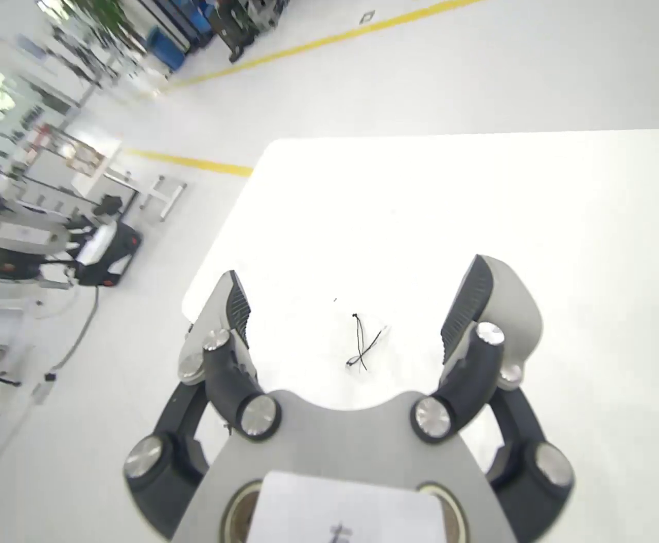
Q: For this image, is the spot at pixel [418, 234] less than 0.8 m away from the camera? Answer in JSON.
A: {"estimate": true}
Q: How much farther from the camera is the spot at pixel [104, 317] than the white table near [463, 196] (metres)? Answer in JSON.
A: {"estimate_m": 1.88}
